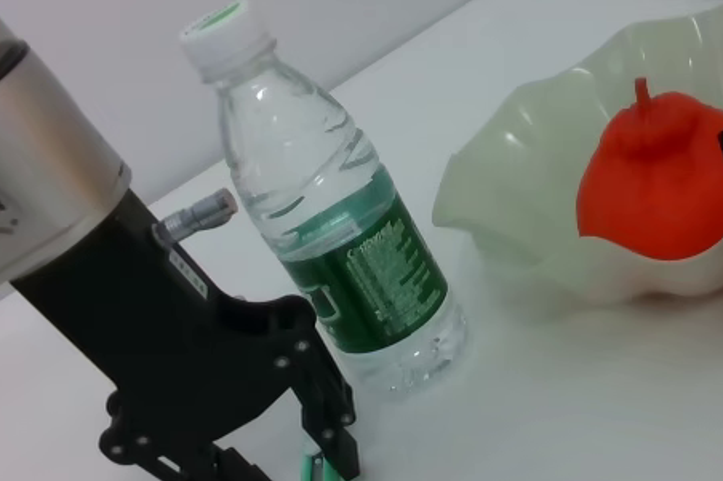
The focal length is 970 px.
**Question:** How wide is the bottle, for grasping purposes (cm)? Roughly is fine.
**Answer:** About 6 centimetres.

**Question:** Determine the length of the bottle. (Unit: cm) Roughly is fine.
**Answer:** About 18 centimetres.

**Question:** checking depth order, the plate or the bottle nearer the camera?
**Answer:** The bottle.

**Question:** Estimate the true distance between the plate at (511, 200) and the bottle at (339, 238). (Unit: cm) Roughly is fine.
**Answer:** About 12 centimetres.

